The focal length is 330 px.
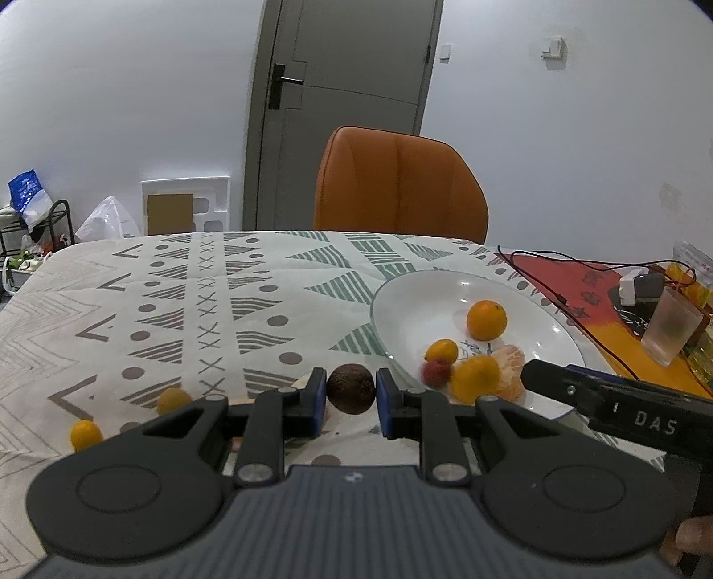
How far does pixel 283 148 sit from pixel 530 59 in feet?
3.889

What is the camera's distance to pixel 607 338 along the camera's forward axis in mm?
375

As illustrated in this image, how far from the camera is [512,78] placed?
0.948m

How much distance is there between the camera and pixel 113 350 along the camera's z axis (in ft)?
0.715

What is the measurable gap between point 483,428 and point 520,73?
1.330m

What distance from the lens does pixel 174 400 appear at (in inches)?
7.12

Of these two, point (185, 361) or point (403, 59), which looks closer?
point (185, 361)

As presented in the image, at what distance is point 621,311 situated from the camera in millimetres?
465

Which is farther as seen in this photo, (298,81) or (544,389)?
(298,81)

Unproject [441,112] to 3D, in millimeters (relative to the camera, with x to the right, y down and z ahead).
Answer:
(439, -916, 1423)

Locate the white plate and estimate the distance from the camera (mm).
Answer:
(414, 294), 324 mm

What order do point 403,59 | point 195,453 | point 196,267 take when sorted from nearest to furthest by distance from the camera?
point 195,453 → point 196,267 → point 403,59

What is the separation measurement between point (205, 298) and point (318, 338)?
122 mm

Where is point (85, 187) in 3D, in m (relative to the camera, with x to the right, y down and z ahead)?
(-1.375, -0.563, 1.217)

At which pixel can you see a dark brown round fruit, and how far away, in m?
[351, 389], 0.130 m

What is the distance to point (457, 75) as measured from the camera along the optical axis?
1.252 metres

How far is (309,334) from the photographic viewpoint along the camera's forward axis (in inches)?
11.24

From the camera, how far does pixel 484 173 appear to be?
3.981ft

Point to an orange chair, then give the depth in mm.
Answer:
(398, 187), 782 mm

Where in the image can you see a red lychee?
(436, 373)

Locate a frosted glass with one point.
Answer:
(672, 328)

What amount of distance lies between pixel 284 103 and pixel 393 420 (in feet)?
5.345

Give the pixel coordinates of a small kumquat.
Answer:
(441, 351)
